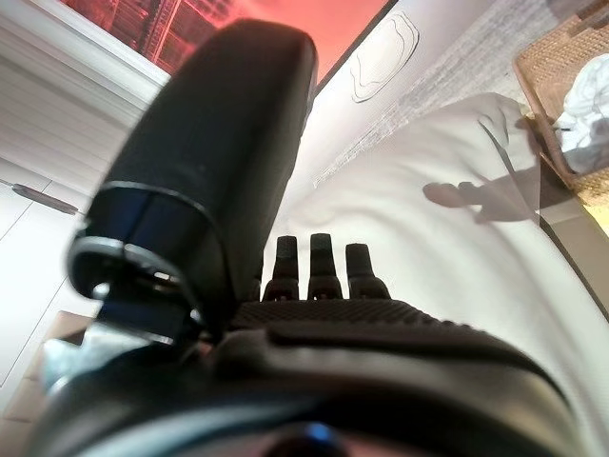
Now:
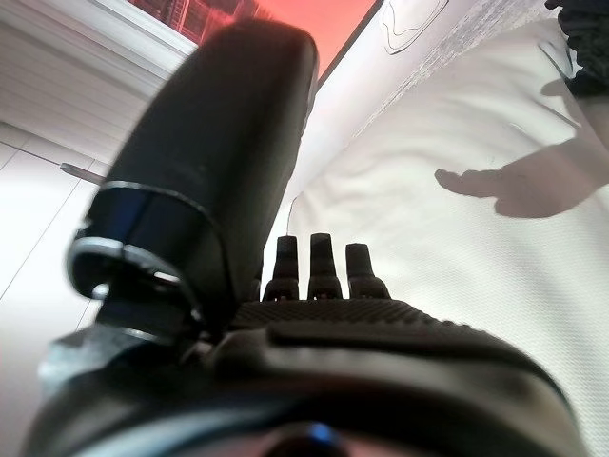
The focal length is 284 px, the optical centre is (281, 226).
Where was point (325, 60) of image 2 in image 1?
hidden
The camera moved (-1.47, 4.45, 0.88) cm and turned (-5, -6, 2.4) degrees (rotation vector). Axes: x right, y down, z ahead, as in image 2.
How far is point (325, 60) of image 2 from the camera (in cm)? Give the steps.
Same point in image 1: hidden, so can't triangulate
Estimated depth ≈ 231.9 cm
